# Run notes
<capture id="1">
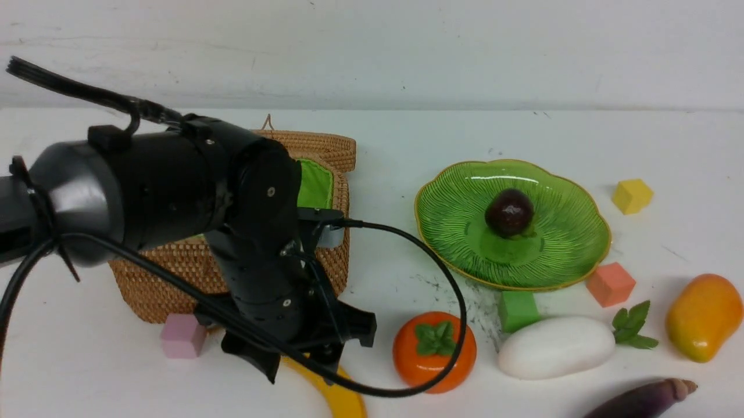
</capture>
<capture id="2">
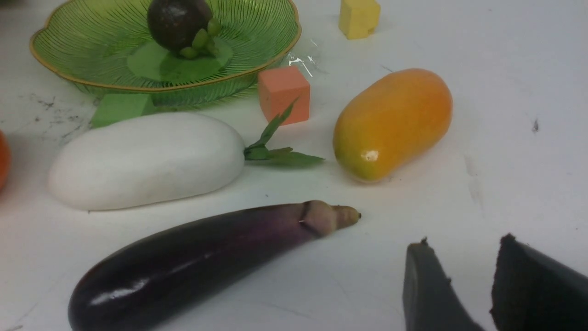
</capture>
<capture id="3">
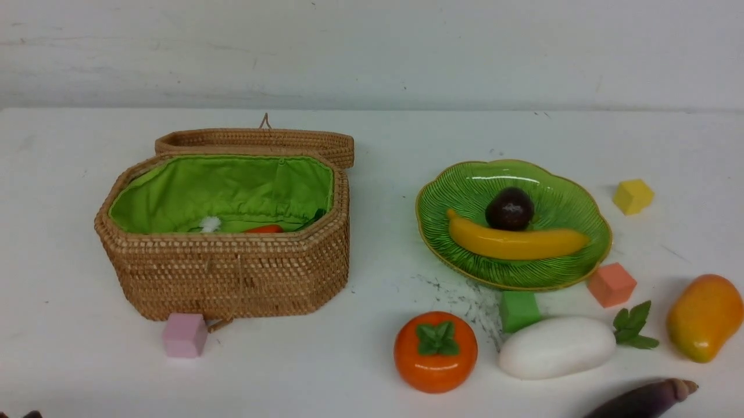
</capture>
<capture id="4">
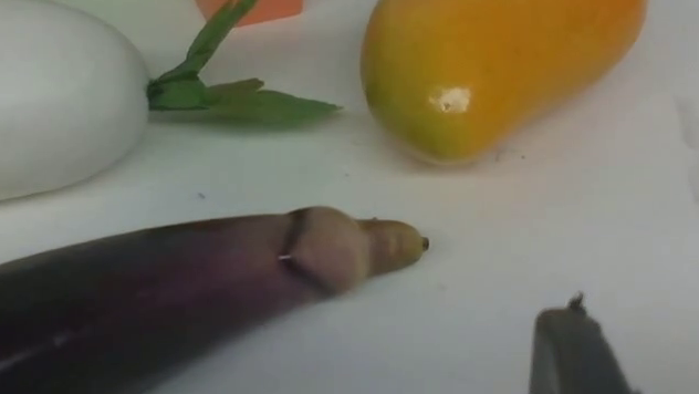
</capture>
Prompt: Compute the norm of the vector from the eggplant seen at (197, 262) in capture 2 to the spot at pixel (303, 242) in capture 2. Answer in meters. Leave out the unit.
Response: 0.068

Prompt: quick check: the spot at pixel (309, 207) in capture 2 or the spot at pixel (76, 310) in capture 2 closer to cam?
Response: spot at pixel (76, 310) in capture 2

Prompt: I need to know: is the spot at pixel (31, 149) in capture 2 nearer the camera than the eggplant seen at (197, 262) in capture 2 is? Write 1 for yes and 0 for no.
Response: 0

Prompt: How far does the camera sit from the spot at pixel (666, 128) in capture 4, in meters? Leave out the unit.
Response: 0.325

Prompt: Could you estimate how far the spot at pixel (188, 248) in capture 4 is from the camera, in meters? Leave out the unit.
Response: 0.235

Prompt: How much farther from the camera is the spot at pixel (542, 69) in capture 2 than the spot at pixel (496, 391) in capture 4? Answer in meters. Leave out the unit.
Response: 0.172

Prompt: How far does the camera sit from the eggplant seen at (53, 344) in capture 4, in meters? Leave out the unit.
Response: 0.208

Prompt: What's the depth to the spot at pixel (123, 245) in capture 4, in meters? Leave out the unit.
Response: 0.232

